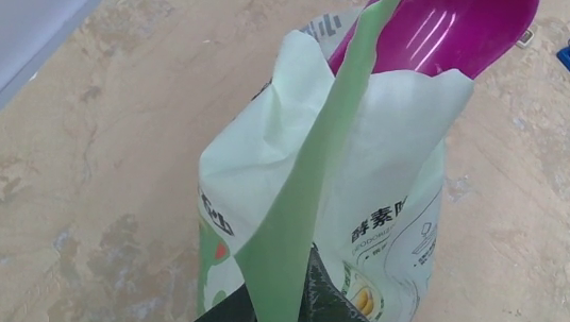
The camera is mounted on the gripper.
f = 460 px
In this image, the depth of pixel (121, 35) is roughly 536 millimeters.
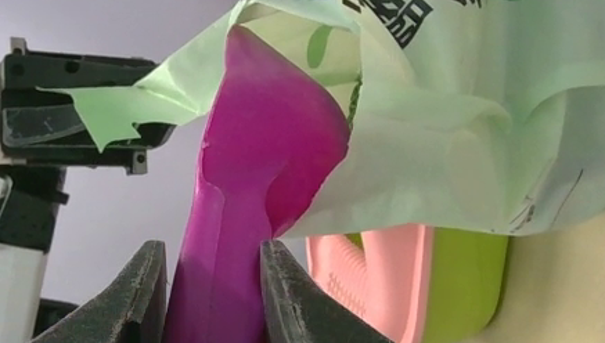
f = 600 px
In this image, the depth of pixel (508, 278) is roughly 479 millimeters.
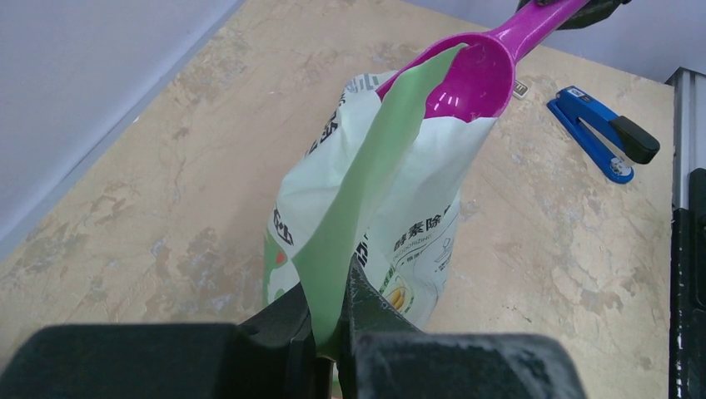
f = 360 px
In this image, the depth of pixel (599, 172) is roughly 479 millimeters.
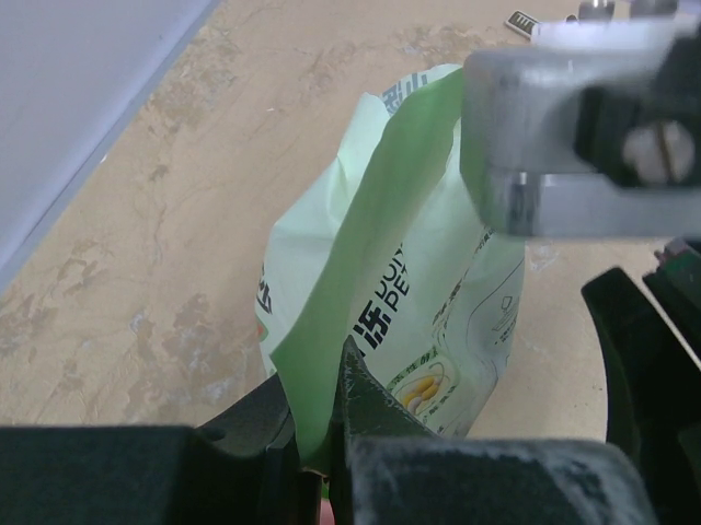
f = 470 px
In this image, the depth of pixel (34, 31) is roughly 430 millimeters.
